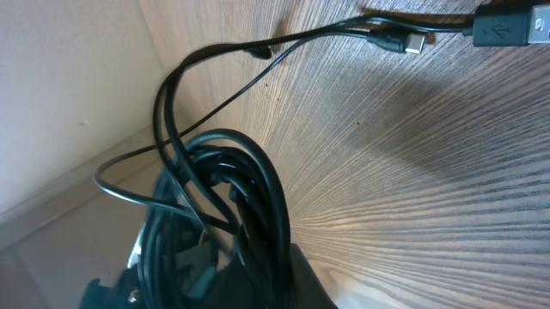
Q: How far into the scene is the point at (x=440, y=100), counting from the camera? In cm, please.
A: 13.6
Q: How far back from the lens is the point at (x=75, y=142)? In cm, please.
A: 74.0
Q: is the point at (x=109, y=96) behind the point at (x=398, y=142) depth-wise
Reply YES or NO.
A: YES
Q: Can you tell me which is farther away, the point at (x=133, y=21) or the point at (x=150, y=57)?
A: point at (x=150, y=57)
Q: What's the depth to the point at (x=51, y=278)? In cm, please.
A: 76.0
